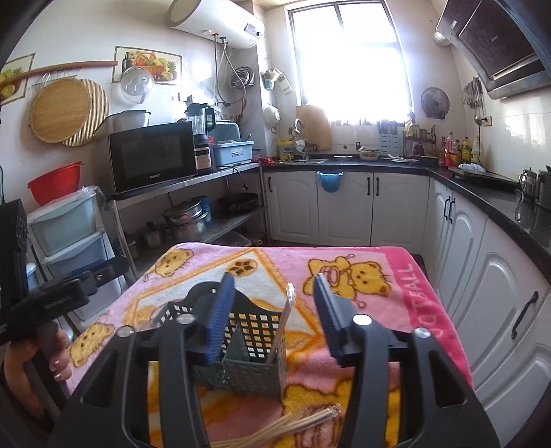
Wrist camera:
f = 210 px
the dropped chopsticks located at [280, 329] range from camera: 18 cm
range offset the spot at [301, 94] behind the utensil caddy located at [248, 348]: 158 cm
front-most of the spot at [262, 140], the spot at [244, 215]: the spot at [244, 215]
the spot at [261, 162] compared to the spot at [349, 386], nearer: the spot at [349, 386]
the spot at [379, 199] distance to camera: 132 cm
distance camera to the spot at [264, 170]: 164 cm
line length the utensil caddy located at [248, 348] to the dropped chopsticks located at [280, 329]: 15 cm
